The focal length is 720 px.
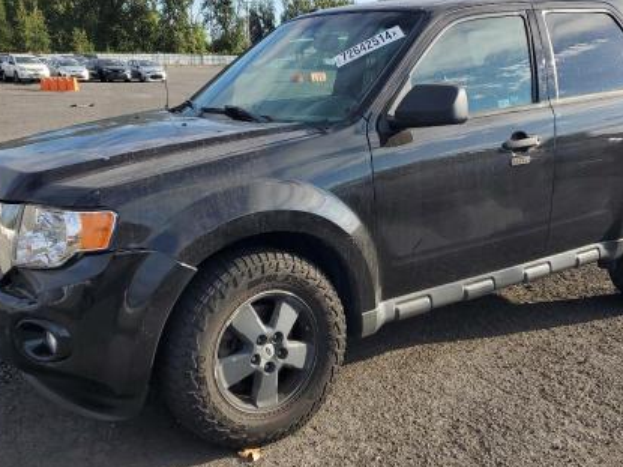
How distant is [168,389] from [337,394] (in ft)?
3.25

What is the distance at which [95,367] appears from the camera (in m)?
2.72

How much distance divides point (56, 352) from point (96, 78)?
5169 centimetres

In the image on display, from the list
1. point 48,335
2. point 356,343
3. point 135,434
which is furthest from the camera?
point 356,343

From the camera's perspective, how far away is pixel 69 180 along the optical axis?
279cm

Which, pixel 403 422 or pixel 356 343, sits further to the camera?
pixel 356 343

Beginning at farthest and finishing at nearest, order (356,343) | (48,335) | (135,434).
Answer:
(356,343) > (135,434) > (48,335)

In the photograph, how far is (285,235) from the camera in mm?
3104

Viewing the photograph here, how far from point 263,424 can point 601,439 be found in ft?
4.77

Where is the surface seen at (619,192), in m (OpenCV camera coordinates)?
(1.80, -0.24, 4.12)

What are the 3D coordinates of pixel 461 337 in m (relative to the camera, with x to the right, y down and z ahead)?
(0.88, 0.61, 4.18)

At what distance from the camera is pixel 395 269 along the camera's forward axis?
337 centimetres

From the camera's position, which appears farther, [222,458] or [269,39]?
[269,39]

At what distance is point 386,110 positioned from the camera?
3.29m

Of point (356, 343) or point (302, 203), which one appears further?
point (356, 343)

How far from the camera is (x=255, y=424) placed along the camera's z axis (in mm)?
3018

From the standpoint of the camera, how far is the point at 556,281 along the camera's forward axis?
509 centimetres

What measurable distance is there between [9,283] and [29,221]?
0.28m

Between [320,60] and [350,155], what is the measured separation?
85 centimetres

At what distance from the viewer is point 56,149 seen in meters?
3.25

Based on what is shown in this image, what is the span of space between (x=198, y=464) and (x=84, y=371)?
0.63 meters

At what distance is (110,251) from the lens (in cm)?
268

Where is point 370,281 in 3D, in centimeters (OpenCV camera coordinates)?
(27, 22, 326)
